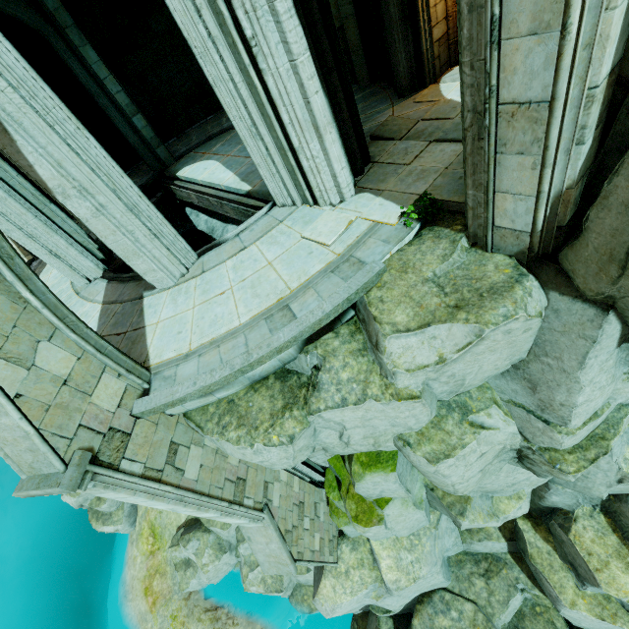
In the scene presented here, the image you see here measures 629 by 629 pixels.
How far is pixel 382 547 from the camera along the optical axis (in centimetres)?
959

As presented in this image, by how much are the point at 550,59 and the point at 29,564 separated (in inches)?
1478

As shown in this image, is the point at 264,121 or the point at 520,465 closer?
the point at 264,121

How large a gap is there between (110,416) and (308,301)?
3327mm

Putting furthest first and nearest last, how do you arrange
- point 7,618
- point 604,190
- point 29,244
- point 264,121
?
point 7,618 → point 29,244 → point 264,121 → point 604,190

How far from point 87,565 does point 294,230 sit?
32.1 metres

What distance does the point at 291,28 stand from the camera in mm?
4301

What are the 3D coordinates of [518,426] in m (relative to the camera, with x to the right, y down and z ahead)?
(3.23, 1.77, 4.98)

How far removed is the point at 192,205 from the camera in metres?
13.4

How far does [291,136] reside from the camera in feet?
17.7

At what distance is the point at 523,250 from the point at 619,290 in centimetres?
108

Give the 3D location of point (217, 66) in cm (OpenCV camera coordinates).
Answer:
(-155, -397, 504)

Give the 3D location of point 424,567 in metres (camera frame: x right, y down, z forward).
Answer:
(3.25, 7.50, 9.32)

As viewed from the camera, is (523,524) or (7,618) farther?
(7,618)

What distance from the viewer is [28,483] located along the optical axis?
395 centimetres

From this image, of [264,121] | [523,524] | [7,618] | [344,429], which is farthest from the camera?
[7,618]

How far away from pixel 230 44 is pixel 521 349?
607 centimetres

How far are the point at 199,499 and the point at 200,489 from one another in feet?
0.52

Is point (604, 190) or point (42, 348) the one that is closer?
point (604, 190)

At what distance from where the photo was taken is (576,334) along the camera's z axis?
3.75 m

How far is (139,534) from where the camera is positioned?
765 inches

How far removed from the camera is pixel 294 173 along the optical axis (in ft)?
20.2

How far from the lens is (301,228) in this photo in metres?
6.28
